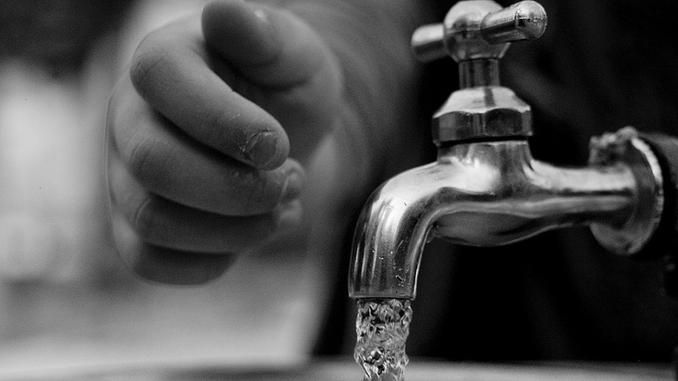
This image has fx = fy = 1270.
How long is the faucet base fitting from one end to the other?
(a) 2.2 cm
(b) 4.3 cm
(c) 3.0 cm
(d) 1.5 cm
(b)

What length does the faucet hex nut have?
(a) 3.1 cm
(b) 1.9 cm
(a)

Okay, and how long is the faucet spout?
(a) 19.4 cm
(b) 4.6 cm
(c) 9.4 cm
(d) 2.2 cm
(c)

